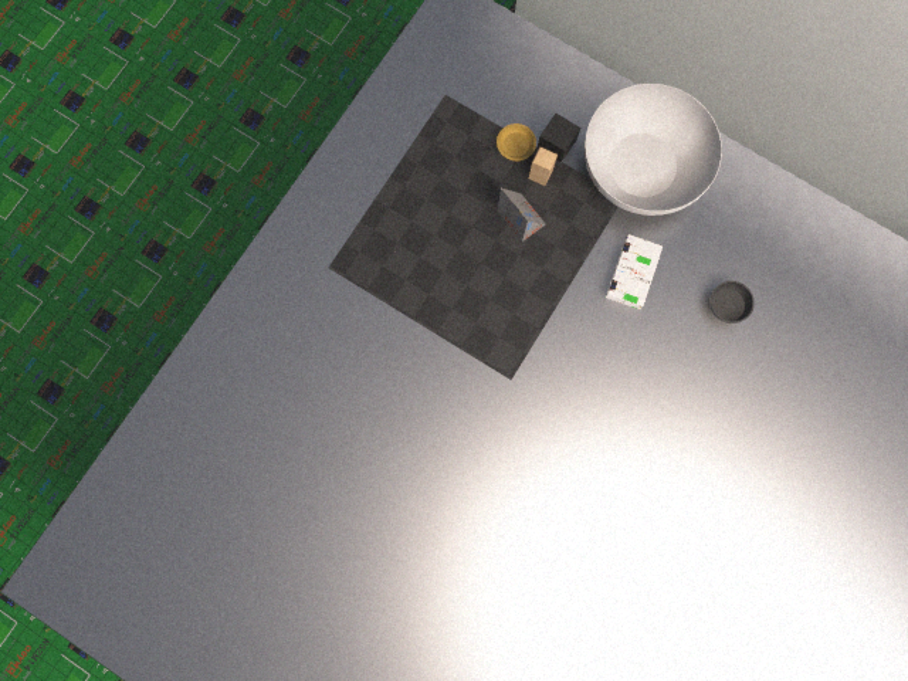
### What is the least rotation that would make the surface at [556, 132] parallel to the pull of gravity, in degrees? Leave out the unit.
90

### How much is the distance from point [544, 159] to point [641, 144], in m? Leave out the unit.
0.152

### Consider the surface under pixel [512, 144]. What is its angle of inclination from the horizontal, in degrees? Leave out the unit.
1

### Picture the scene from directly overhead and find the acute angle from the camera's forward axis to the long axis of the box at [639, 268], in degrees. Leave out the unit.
20

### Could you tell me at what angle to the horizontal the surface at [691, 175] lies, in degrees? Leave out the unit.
39

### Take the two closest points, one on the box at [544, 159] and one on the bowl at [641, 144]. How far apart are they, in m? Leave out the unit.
0.035

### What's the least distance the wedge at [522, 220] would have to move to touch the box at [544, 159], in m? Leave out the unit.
0.023

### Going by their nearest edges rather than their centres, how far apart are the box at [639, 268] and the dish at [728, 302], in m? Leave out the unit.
0.076

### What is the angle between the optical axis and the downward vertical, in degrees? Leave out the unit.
11

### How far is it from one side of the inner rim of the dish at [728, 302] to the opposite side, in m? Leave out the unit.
0.050

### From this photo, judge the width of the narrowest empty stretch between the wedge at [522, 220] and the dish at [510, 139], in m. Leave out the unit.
0.043

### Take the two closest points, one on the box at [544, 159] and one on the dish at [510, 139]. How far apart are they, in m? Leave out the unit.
0.011

